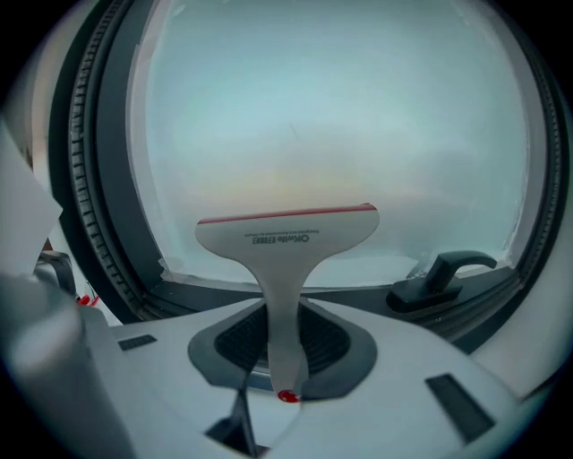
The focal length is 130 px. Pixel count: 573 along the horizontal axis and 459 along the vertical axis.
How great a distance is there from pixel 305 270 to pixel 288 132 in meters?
0.11

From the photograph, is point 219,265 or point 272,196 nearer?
point 272,196

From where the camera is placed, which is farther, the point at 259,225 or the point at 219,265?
the point at 219,265

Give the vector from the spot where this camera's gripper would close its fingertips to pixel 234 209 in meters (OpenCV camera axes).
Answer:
(-0.046, -0.075, 0.023)

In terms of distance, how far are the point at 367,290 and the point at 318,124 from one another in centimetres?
18.2

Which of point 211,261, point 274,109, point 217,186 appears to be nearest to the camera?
point 274,109

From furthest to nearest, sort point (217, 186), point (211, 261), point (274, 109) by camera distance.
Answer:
point (211, 261) > point (217, 186) > point (274, 109)

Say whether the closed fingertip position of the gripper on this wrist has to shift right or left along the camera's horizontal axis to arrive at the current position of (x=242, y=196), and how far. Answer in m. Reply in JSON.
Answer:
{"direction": "left", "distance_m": 0.036}

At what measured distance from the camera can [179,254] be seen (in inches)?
6.54

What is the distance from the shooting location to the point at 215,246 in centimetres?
10.1

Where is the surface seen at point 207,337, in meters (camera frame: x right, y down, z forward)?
(-0.037, 0.050, 0.049)

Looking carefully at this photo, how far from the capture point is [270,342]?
8.9 centimetres

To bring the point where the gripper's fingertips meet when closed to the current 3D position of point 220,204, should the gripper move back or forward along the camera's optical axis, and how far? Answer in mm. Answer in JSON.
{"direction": "forward", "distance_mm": 23}

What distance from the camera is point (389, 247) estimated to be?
12.9cm

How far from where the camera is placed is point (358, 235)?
0.09 metres

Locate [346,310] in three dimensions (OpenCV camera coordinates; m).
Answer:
(0.040, 0.053, 0.079)

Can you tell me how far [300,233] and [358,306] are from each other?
0.375 ft

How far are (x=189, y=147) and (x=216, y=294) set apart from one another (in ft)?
0.58

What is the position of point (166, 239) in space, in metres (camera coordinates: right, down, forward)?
(-0.175, 0.012, 0.158)

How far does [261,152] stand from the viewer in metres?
0.11

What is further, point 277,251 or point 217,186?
point 217,186

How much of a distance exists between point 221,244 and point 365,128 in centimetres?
15.3

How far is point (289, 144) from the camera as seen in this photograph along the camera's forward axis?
0.335 feet

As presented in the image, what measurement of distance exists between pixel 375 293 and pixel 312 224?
127 millimetres

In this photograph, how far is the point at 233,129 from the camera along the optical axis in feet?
0.33

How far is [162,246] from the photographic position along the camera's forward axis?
16.4 cm

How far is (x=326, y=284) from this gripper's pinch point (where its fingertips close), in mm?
71
